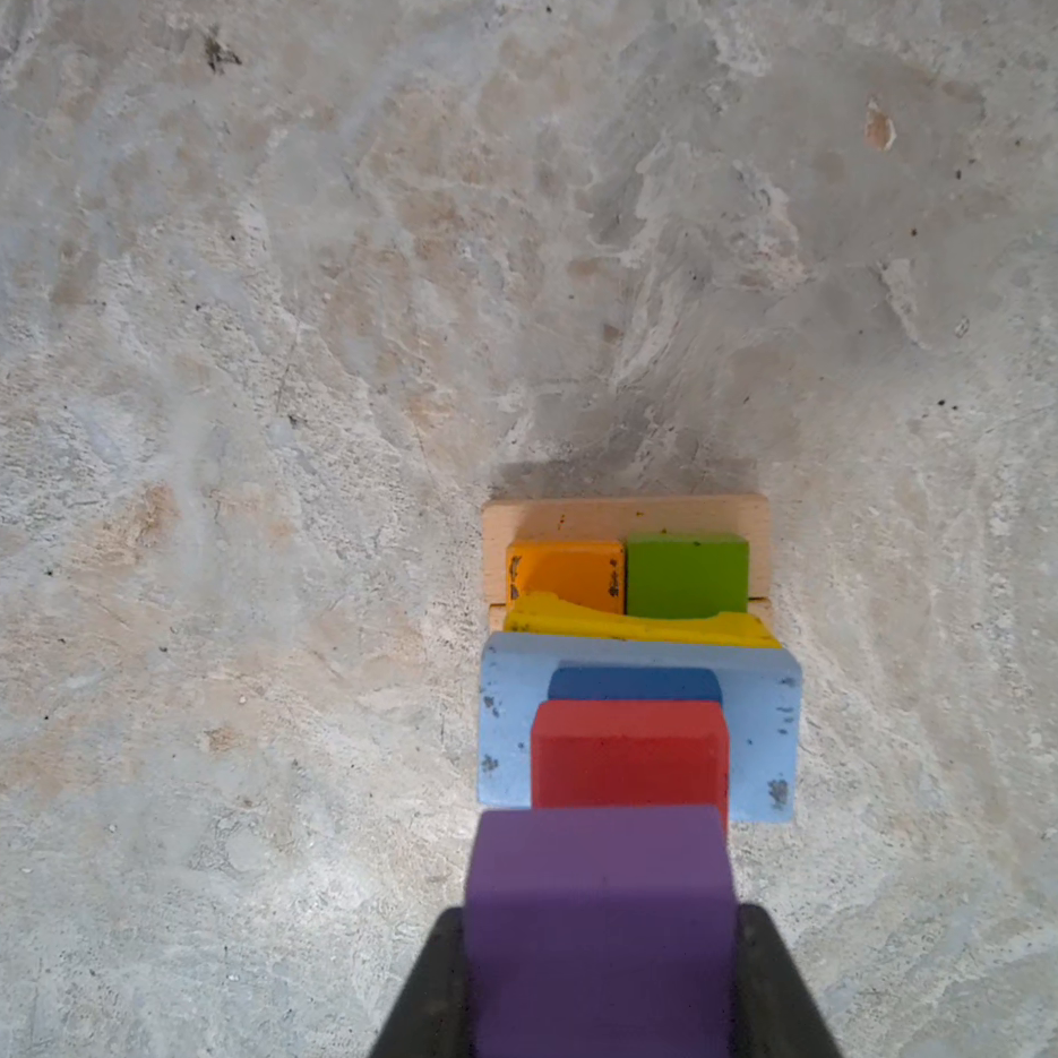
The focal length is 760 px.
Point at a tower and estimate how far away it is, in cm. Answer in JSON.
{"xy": [636, 681], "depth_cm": 13.6}
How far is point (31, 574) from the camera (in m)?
0.213
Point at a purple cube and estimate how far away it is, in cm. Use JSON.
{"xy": [602, 961], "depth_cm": 8.3}
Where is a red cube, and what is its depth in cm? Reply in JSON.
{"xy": [627, 749], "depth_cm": 11.3}
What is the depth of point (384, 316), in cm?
20.8
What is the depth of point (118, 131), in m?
0.202
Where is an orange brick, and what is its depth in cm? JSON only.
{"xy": [565, 570], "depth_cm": 18.5}
